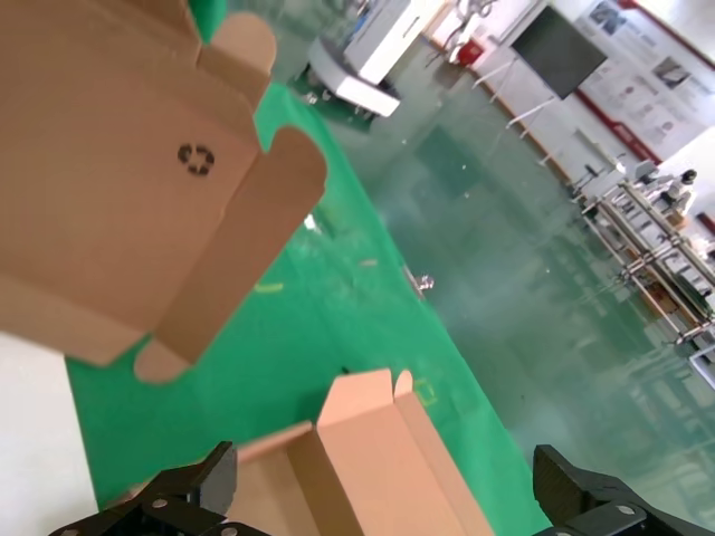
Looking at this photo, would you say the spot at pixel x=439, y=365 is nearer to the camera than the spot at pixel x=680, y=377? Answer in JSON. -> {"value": true}
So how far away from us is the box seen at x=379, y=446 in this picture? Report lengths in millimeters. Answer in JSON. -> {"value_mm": 498}
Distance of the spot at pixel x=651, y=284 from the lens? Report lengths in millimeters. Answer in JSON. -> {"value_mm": 5058}
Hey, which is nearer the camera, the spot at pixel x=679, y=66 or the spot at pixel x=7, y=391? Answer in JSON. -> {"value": "spot at pixel x=7, y=391"}
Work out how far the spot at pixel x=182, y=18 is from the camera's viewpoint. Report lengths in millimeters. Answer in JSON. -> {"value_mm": 259}
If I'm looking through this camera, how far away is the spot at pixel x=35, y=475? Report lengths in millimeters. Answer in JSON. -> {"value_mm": 305}
